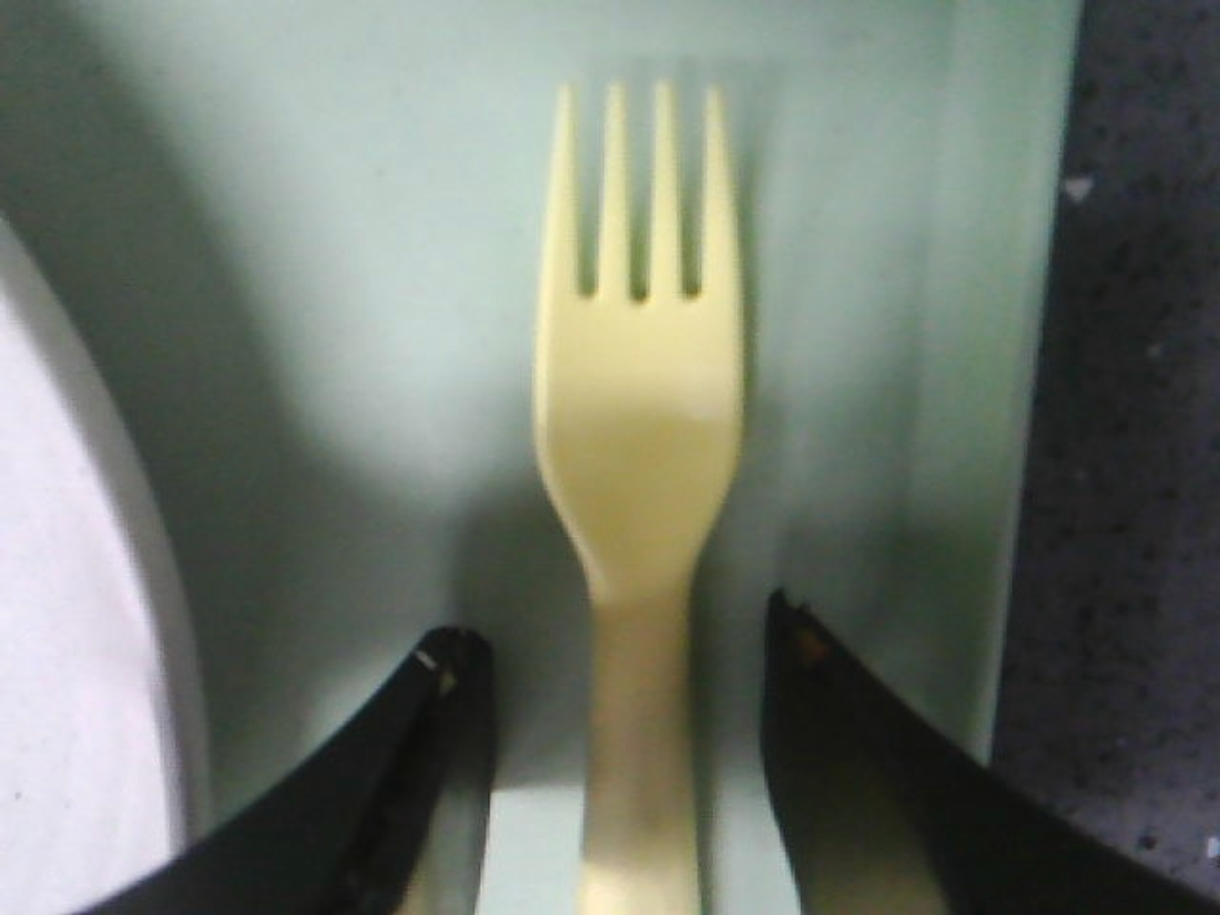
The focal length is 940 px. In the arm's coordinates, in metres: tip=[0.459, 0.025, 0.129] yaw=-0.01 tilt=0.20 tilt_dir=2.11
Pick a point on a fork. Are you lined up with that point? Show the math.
Fork: pixel (637, 372)
Going straight down, the gripper lands at: (630, 681)
Gap right in the image ~ 0.002 m
Gap up in the image ~ 0.040 m
Image right, in the arm's axes = (cos(yaw), sin(yaw)) = (cos(-0.01), sin(-0.01)) = (1.000, -0.010)
Image up, in the arm's axes = (-sin(yaw), cos(yaw)) = (0.010, 1.000)
Move = gap right * image right + gap up * image up = 0.002 * (1.000, -0.010) + 0.040 * (0.010, 1.000) = (0.002, 0.040) m
New position = tip + move = (0.459, 0.025) + (0.002, 0.040) = (0.461, 0.065) m
Length of the move = sqrt(0.002**2 + 0.040**2) = 0.040 m
Lined up (within 0.02 m)? 0.040 >= 0.02, so no
